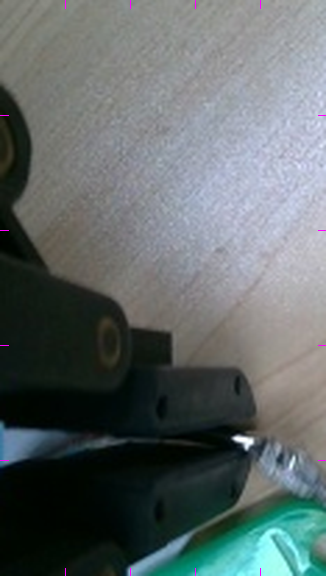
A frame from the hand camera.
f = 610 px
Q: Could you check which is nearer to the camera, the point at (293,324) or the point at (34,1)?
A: the point at (293,324)
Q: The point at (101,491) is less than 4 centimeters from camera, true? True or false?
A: false
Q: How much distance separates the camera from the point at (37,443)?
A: around 11.4 centimeters
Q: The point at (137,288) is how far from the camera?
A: around 11.5 centimeters
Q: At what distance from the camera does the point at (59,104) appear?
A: around 12.3 centimeters
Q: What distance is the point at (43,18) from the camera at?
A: around 12.6 centimeters
